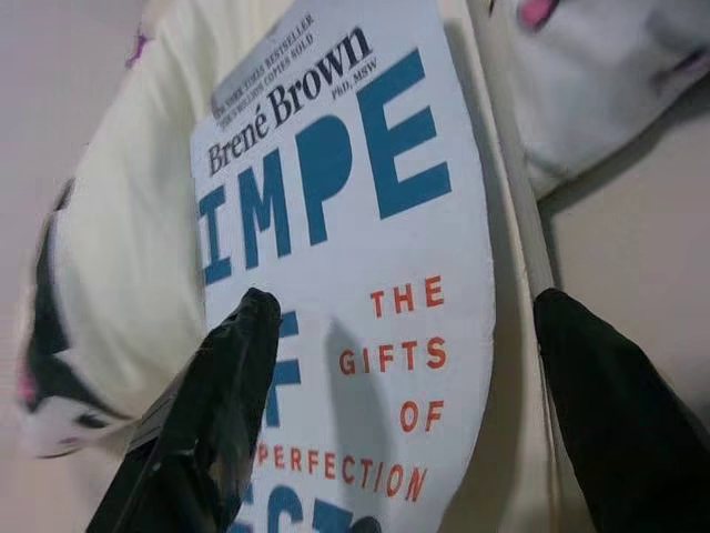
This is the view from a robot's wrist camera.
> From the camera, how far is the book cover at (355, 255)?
around 0.132 m
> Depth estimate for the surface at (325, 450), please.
around 0.138 m
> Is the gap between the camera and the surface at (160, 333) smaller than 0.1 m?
no
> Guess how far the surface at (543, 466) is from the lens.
around 0.105 m
